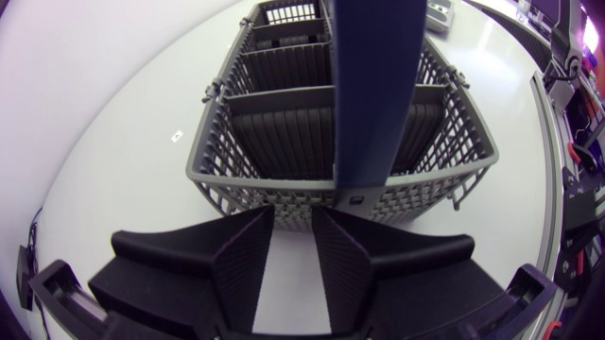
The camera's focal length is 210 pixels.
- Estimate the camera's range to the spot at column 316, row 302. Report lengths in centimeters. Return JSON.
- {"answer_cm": 14.6}
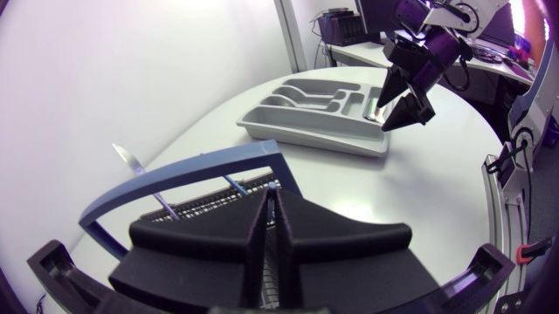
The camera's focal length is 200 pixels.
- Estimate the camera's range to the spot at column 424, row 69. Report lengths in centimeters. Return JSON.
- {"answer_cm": 21.0}
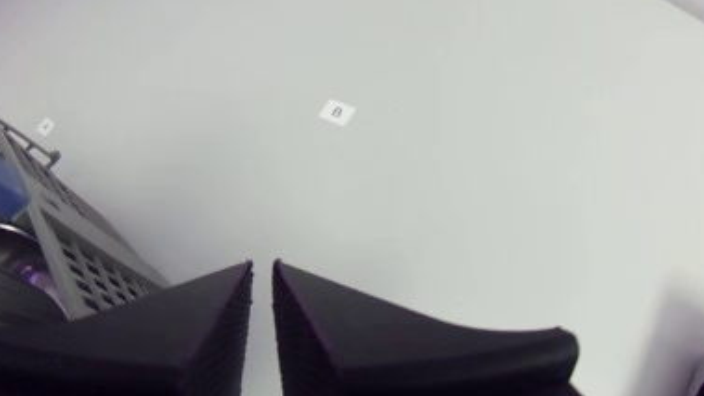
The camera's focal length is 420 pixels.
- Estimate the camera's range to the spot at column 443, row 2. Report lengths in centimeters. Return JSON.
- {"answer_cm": 28.8}
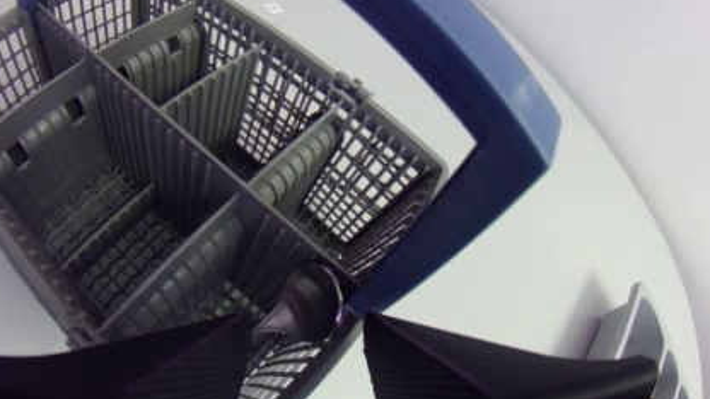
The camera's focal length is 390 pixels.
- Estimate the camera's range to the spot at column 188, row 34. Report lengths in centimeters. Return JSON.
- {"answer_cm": 18.5}
